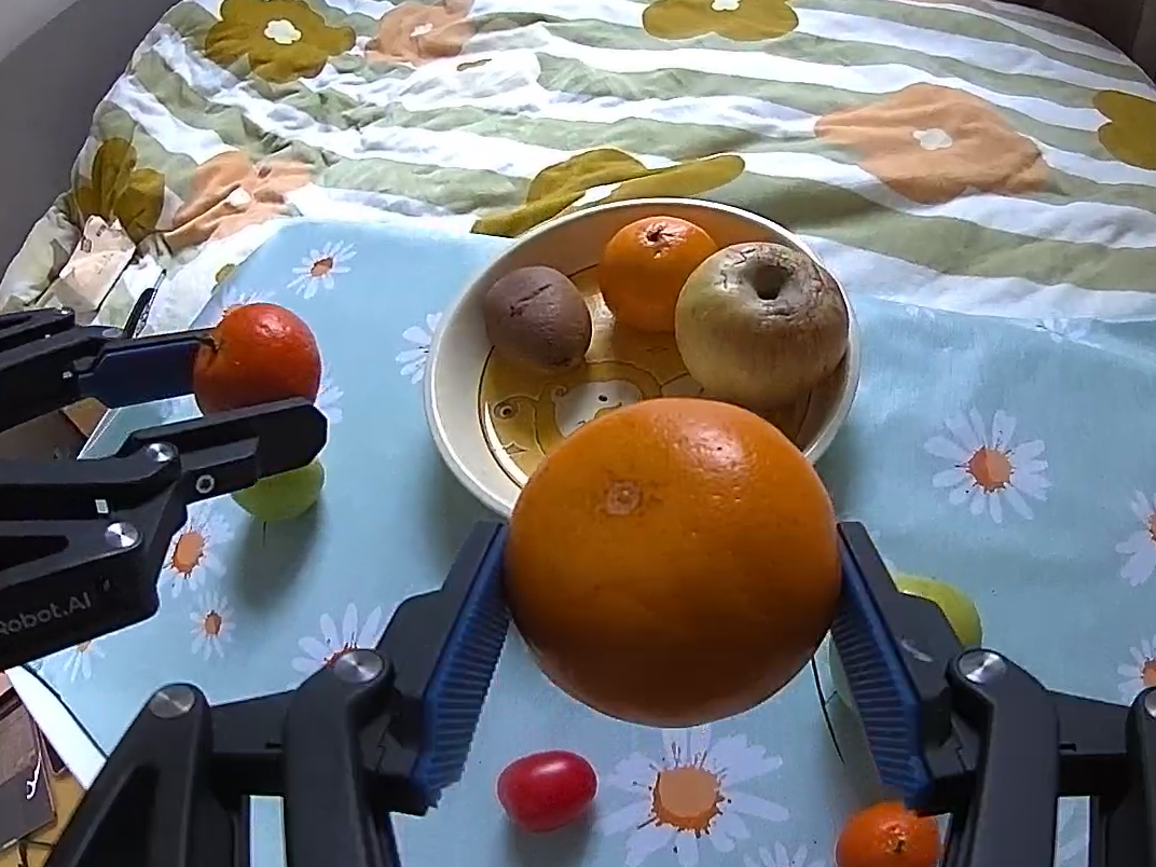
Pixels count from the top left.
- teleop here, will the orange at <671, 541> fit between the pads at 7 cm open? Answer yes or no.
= yes
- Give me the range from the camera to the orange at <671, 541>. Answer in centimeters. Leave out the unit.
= 8.9
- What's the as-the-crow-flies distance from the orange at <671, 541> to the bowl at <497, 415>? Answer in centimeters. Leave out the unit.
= 23.5
